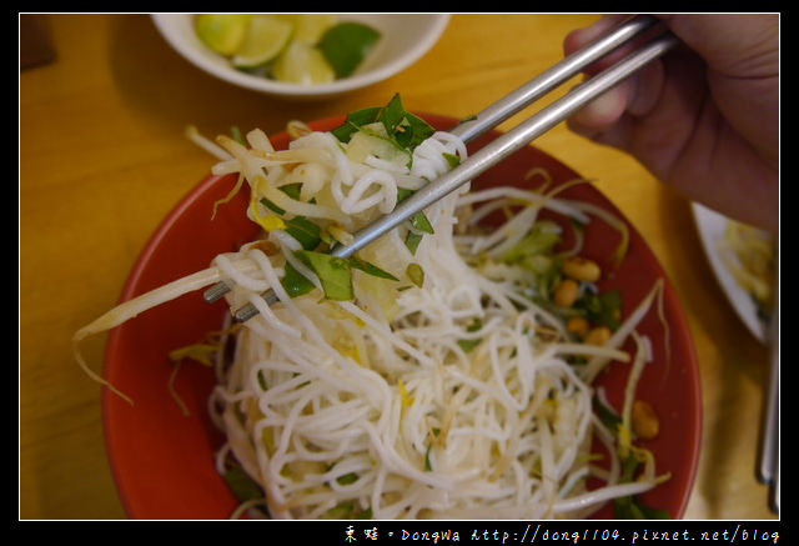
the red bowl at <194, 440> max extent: 18.9 centimeters
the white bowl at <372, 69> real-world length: 11.2 centimeters
